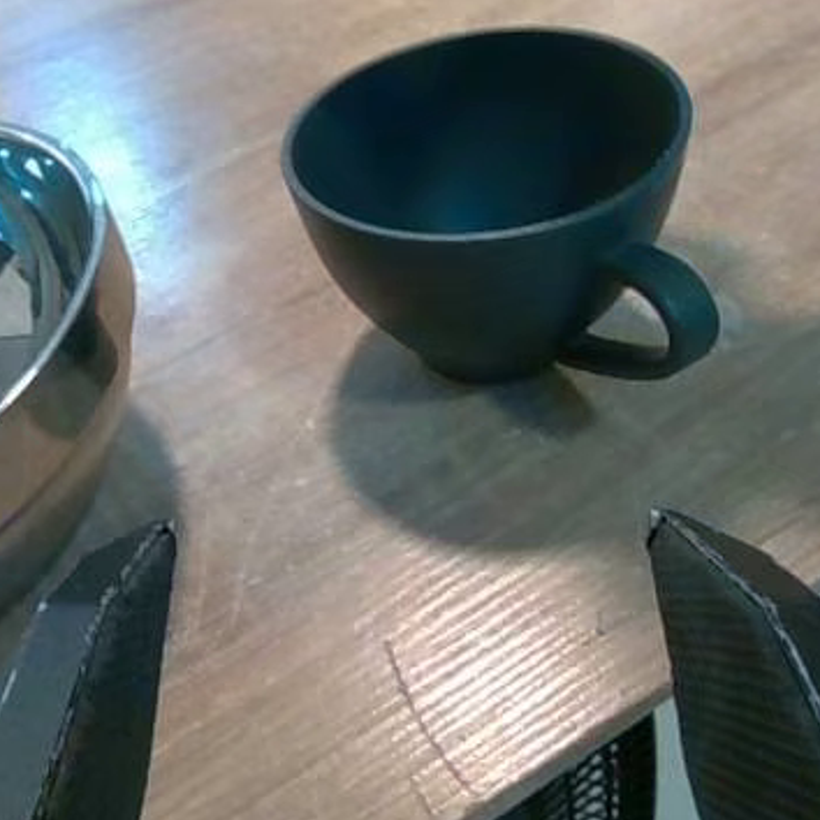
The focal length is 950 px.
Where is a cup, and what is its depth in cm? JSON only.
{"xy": [485, 177], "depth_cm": 27.8}
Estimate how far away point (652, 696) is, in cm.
19.8
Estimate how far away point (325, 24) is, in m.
0.446
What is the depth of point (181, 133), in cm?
39.8
